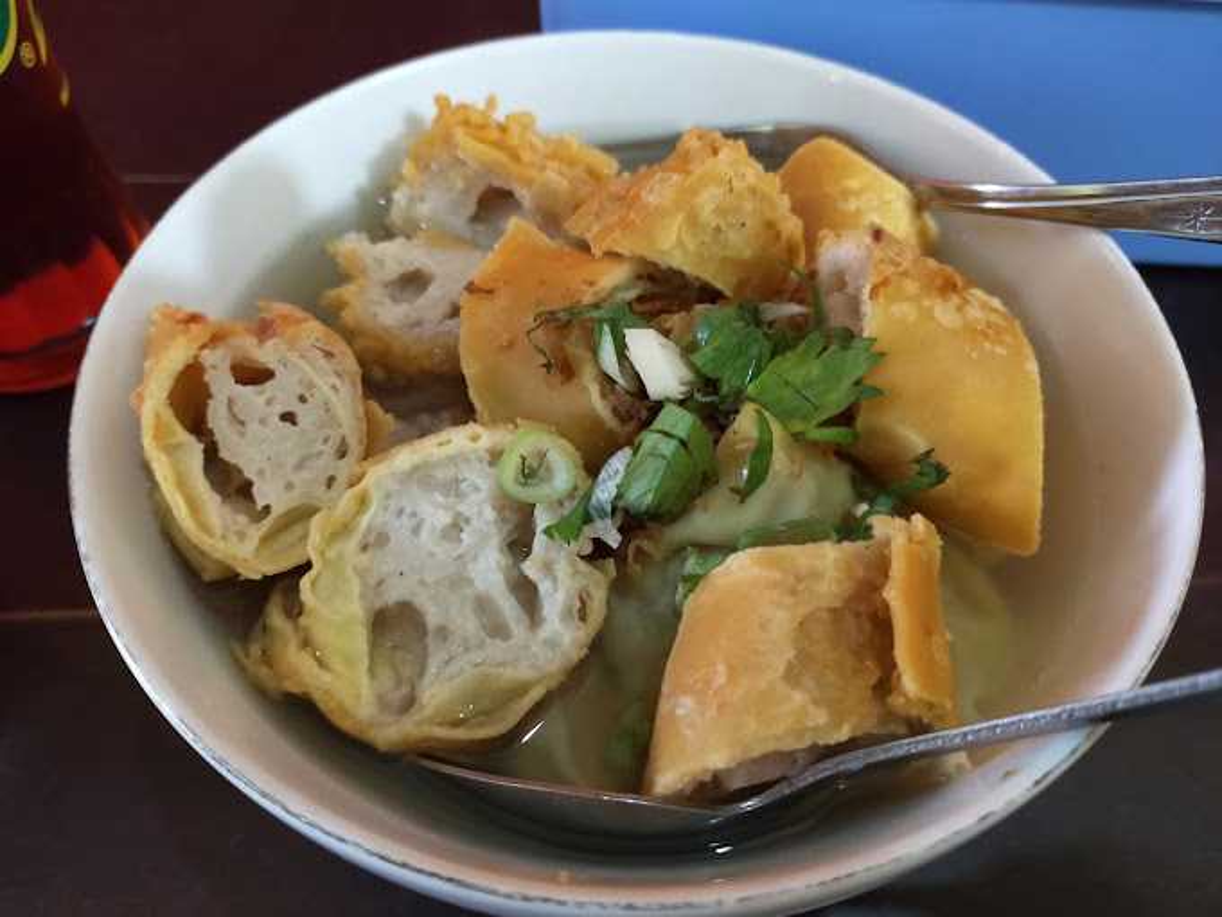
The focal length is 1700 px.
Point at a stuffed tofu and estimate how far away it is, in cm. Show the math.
Location: (800, 660)
Endpoints: (649, 754), (937, 578)
Size in the image = √((937 − 649)² + (754 − 578)²) = 338 px
True size ≈ 4.6 cm
Depth = focal length × true size / size in the image = 1700 × 4.6 / 338 = 23.1 cm
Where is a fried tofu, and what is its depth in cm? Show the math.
Location: (699, 218)
Endpoints: (586, 202), (800, 236)
Size in the image = √((800 − 586)² + (236 − 202)²) = 217 px
True size ≈ 3.5 cm
Depth = focal length × true size / size in the image = 1700 × 3.5 / 217 = 27.4 cm
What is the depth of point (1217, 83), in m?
0.316
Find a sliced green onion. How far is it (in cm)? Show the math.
Location: (667, 466)
Endpoints: (640, 516), (694, 416)
Size in the image = √((694 − 640)² + (516 − 416)²) = 114 px
True size ≈ 1.7 cm
Depth = focal length × true size / size in the image = 1700 × 1.7 / 114 = 25.4 cm
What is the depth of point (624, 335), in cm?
26.1
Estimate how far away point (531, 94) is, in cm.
31.9
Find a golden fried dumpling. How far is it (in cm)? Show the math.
Location: (430, 601)
Endpoints: (283, 691), (566, 507)
Size in the image = √((566 − 283)² + (691 − 507)²) = 338 px
True size ≈ 5.0 cm
Depth = focal length × true size / size in the image = 1700 × 5.0 / 338 = 25.1 cm
